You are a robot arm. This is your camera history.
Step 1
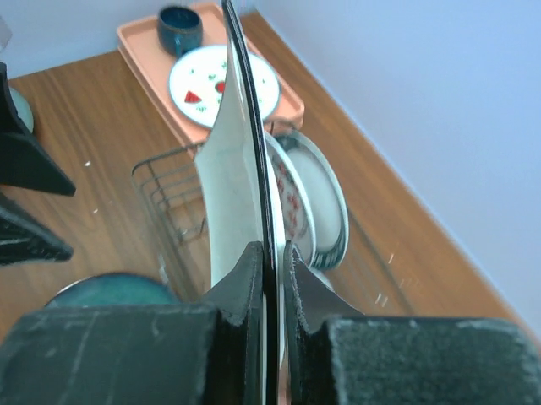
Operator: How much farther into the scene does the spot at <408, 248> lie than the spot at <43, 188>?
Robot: The spot at <408, 248> is farther by 28.7 centimetres.
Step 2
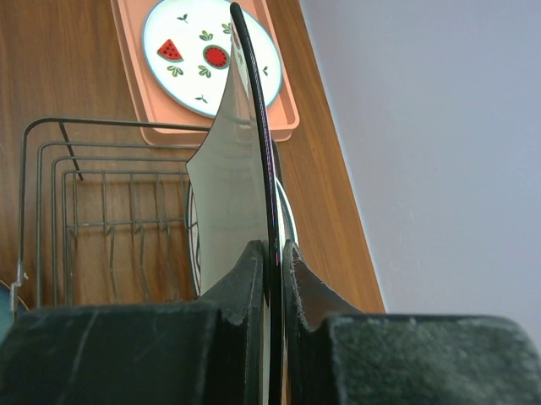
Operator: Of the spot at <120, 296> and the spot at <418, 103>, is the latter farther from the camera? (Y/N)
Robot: Y.
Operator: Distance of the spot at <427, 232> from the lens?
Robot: About 47.5 centimetres.
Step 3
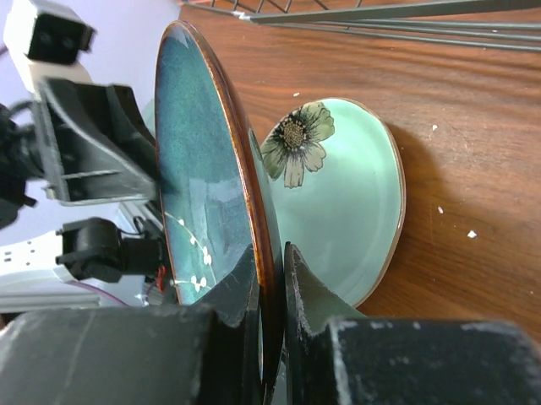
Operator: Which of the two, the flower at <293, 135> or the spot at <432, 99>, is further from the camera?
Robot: The flower at <293, 135> lies farther out.
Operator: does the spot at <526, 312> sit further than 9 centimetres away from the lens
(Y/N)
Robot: Y.
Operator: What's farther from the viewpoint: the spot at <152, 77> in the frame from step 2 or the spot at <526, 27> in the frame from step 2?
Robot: The spot at <152, 77> in the frame from step 2 lies farther out.
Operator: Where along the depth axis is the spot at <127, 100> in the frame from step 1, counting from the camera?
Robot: It's roughly 60.8 centimetres from the lens.
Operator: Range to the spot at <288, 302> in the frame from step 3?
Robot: That's 8.4 centimetres.
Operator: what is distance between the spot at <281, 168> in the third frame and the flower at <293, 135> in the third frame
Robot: I'd say 3.6 centimetres.
